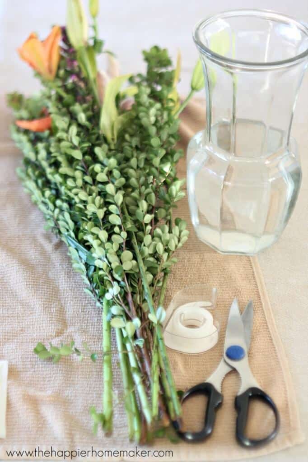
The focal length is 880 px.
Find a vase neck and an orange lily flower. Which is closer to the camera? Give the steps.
Vase neck: pixel (250, 108), depth ≈ 118.7 cm
Orange lily flower: pixel (42, 53), depth ≈ 141.7 cm
Comparison: 118.7 < 141.7
Closer: vase neck
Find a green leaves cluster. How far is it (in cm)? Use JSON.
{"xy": [114, 218], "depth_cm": 116.8}
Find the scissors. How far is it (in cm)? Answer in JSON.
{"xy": [247, 381], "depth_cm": 106.8}
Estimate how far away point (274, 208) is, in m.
1.241
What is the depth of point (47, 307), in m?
1.196
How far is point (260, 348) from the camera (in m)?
1.126
